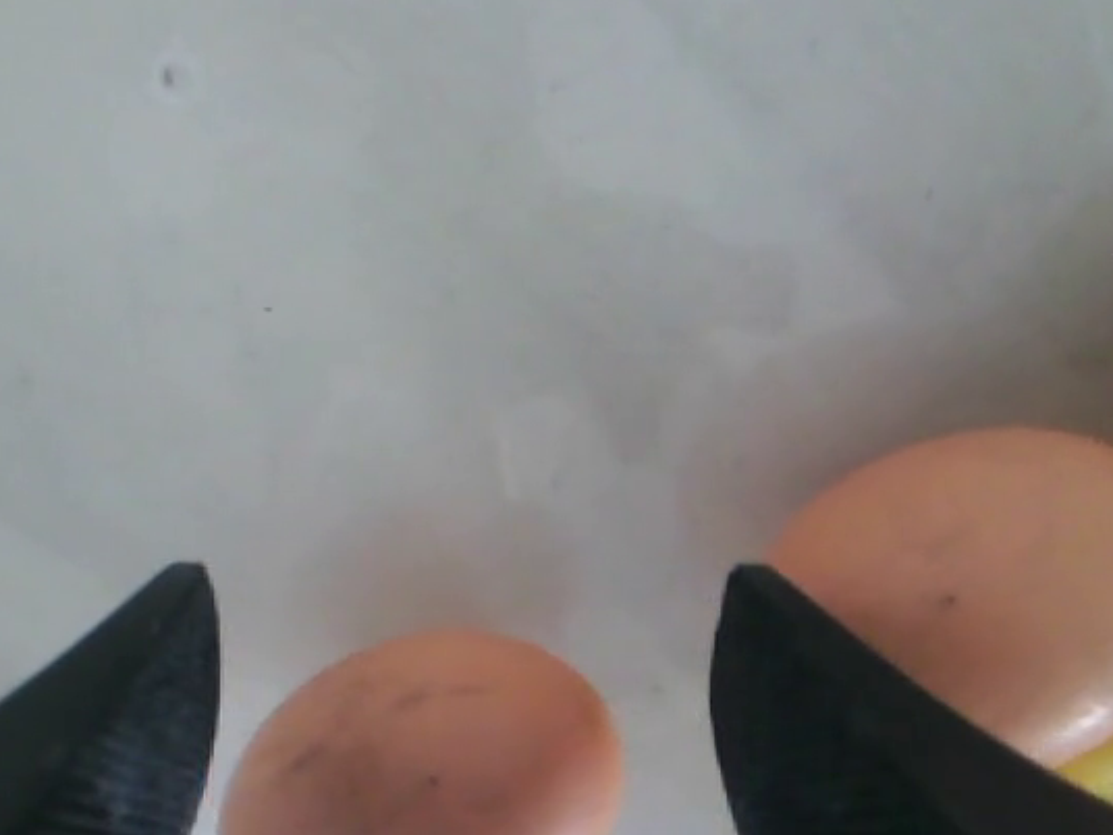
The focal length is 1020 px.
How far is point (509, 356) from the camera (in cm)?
15.2
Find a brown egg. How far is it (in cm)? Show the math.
Pixel: (445, 769)
Opposite edges: (237, 768), (621, 768)
Apparent size = 621 - 237 = 384 px
Physical size ~ 5.0 cm
Distance from the camera = focal length * physical size / apparent size = 1020 * 5.0 / 384 = 13.3 cm
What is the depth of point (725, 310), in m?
0.149
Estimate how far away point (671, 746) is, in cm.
17.3
